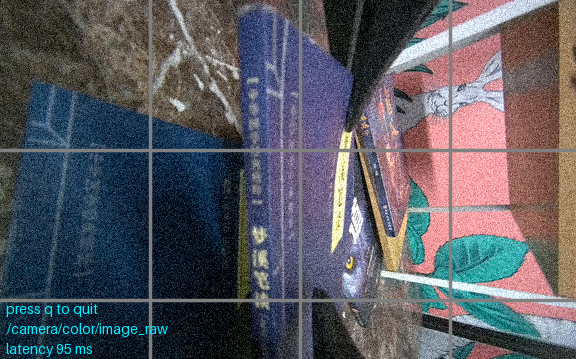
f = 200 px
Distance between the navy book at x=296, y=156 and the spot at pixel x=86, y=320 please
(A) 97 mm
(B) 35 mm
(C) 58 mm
A
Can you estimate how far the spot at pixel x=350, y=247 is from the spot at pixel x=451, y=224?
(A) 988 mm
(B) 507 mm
B
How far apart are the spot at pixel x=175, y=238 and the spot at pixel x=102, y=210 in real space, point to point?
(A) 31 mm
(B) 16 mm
A
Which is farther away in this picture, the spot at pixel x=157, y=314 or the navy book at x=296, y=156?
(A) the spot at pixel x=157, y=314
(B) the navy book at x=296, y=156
A
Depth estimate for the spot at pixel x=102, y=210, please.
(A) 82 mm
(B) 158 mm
A
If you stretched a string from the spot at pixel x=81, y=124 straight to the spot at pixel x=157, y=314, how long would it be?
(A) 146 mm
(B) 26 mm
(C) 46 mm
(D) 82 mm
D
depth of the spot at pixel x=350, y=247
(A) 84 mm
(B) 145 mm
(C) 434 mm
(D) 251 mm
D
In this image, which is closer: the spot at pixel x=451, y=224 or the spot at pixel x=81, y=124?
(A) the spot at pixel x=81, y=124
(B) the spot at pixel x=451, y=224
A
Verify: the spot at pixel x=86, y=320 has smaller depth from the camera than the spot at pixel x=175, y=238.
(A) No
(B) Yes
B
